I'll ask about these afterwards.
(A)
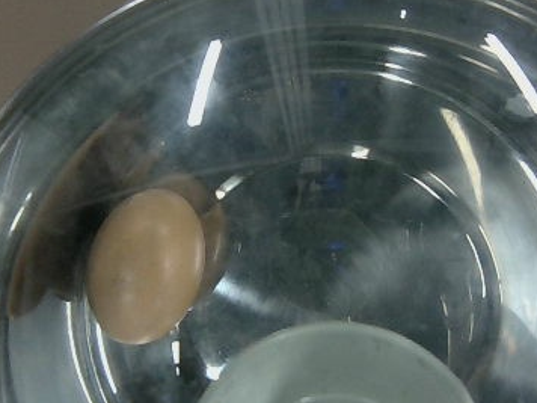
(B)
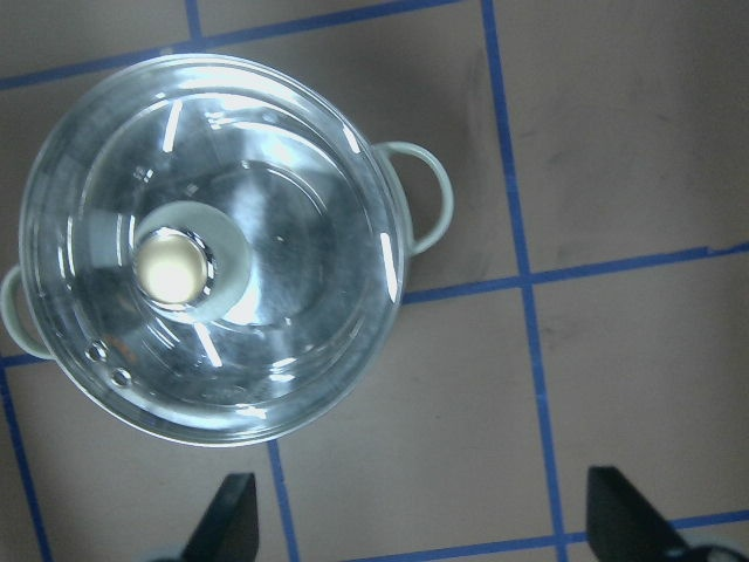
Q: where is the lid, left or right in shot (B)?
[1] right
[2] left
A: [2]
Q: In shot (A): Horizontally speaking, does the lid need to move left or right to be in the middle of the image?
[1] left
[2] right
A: [1]
